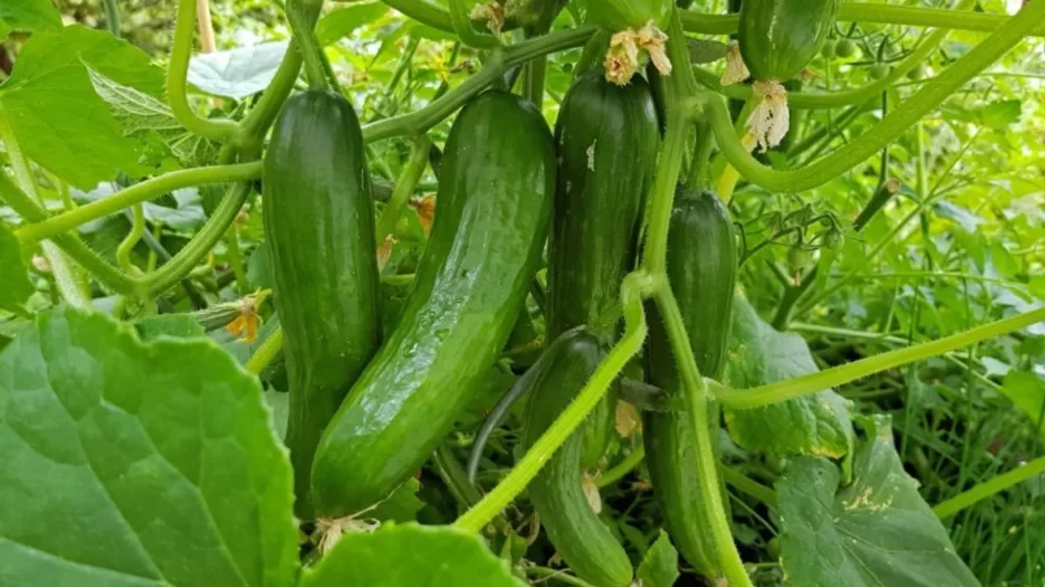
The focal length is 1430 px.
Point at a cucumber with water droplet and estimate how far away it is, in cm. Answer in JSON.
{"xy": [448, 305], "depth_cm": 51.6}
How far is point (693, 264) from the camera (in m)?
0.555
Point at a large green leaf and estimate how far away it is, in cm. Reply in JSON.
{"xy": [787, 416], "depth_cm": 64.1}
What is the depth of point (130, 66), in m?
0.640
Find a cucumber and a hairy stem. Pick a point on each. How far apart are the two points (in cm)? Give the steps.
Cucumber: at (318, 265), depth ≈ 51.4 cm
Hairy stem: at (570, 412), depth ≈ 47.3 cm
Difference in the image plane ≈ 10.2 cm
Depth difference = 51.4 - 47.3 = 4.1 cm
Distance = sqrt(difference in the image plane^2 + depth difference^2) = sqrt(10.2^2 + 4.1^2) = 11.0 cm
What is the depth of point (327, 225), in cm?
51.4
